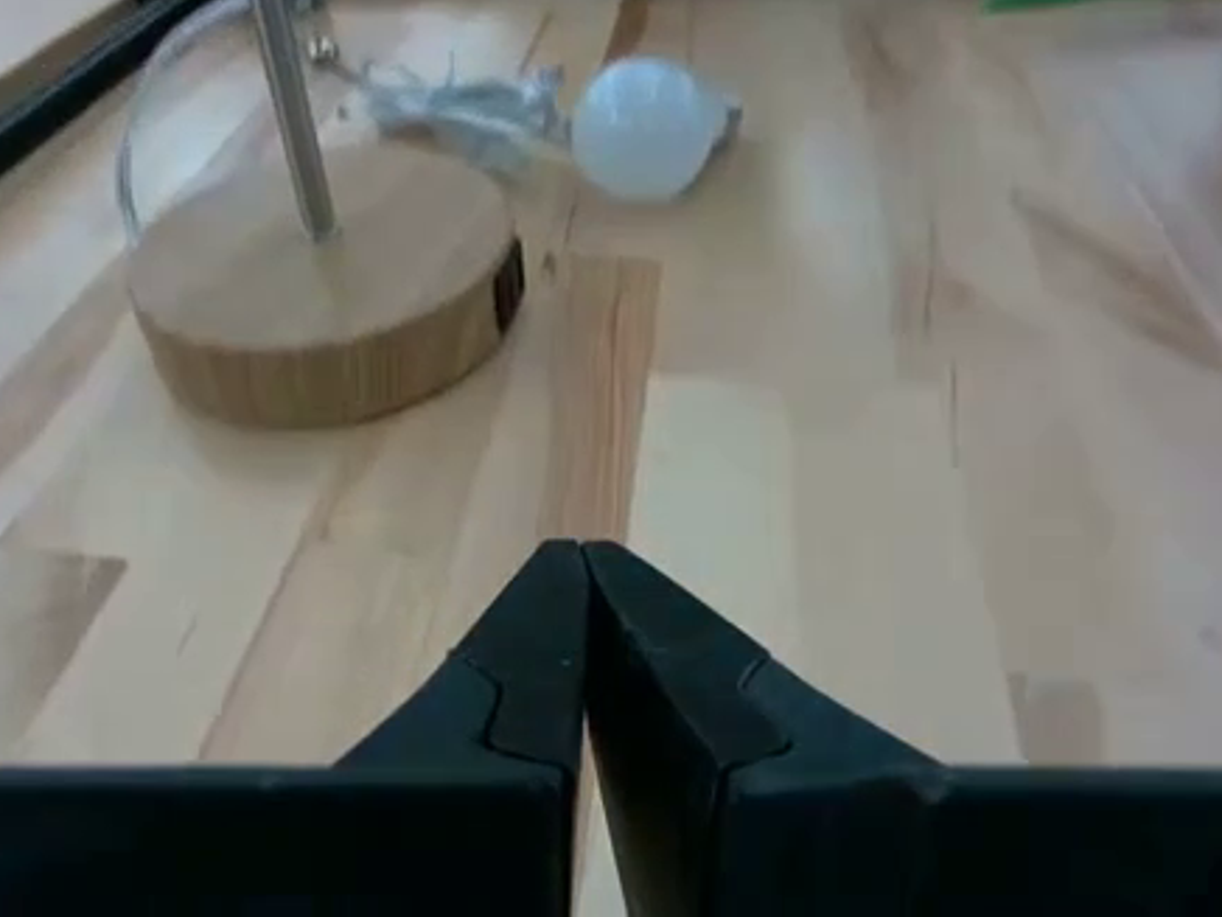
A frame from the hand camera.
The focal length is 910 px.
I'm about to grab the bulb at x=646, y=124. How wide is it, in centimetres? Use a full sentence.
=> A gripper closing on the bulb at x=646, y=124 needs an opening of about 5.8 centimetres.
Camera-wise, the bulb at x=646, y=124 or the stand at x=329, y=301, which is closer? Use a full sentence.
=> Of the bulb at x=646, y=124 and the stand at x=329, y=301, the camera is closer to the stand.
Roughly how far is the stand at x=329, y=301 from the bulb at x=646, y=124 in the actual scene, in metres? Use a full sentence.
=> In the real scene, the stand at x=329, y=301 and the bulb at x=646, y=124 are separated by 0.158 metres, point to point.
